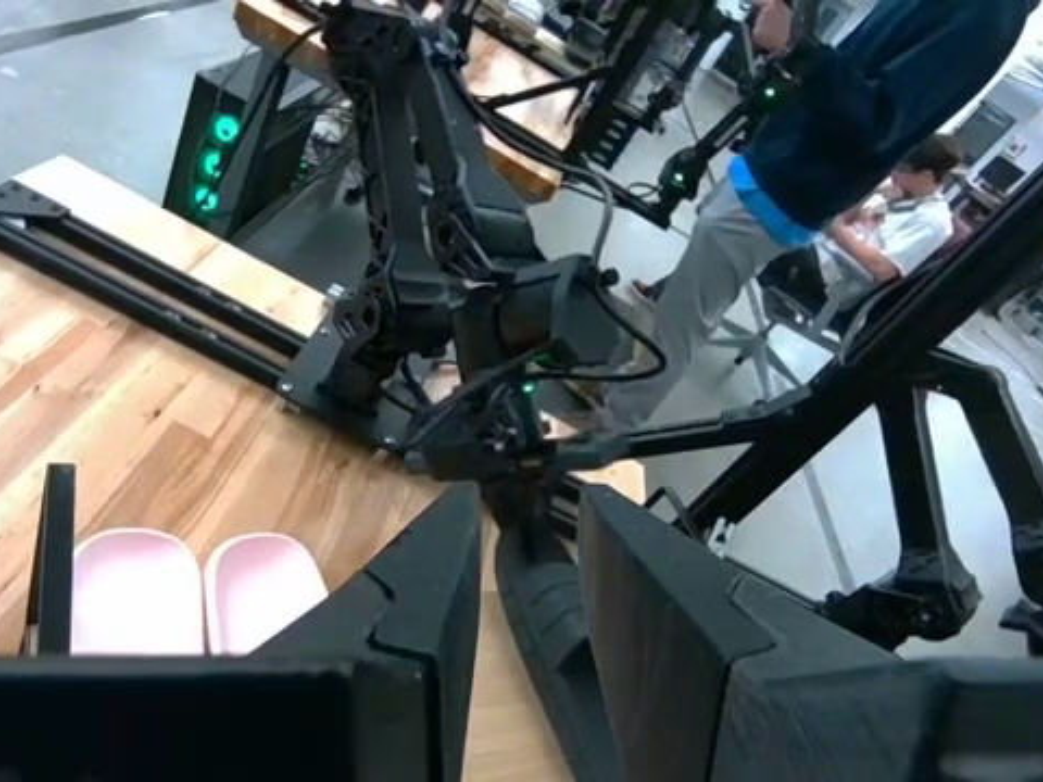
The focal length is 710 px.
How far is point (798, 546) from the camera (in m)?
2.604
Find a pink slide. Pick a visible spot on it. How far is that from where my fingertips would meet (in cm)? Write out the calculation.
Where the fingertips would meet: pixel (544, 521), depth: about 11.0 cm
Pink slide: pixel (264, 578), depth: about 44.8 cm
Ahead = object depth - fingertip depth = 44.8 - 11.0 = 33.8 cm
Right of the fingertips: about -14.7 cm
Down from the fingertips: about 9.6 cm
Straight-line distance = sqrt(ahead^2 + right^2 + down^2) = sqrt(33.8^2 + (-14.7)^2 + 9.6^2) = 38.1 cm
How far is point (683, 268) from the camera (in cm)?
220.1
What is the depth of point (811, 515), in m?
2.811
